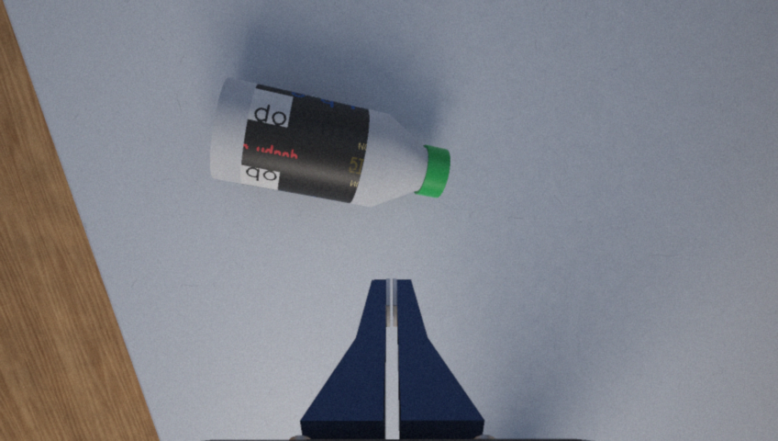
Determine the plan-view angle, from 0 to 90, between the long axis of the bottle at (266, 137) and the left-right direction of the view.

13 degrees

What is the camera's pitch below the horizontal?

72 degrees

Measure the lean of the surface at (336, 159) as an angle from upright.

87 degrees

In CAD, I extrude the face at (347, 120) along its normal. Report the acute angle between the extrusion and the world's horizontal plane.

46 degrees

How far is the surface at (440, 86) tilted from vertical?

90 degrees

